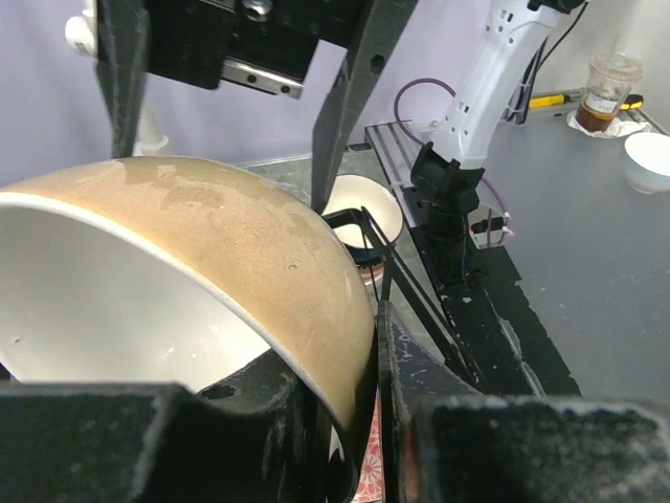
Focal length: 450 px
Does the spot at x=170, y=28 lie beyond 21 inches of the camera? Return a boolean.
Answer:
False
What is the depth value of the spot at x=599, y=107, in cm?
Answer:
Somewhere near 79.9 centimeters.
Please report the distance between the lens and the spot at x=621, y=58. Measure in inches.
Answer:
About 30.7 inches from the camera.
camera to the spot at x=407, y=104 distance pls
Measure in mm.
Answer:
The depth is 855 millimeters.
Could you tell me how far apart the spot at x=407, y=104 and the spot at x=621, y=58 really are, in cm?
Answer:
Roughly 40.0 centimeters in a straight line.
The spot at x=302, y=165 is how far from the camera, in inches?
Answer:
Looks like 31.8 inches.
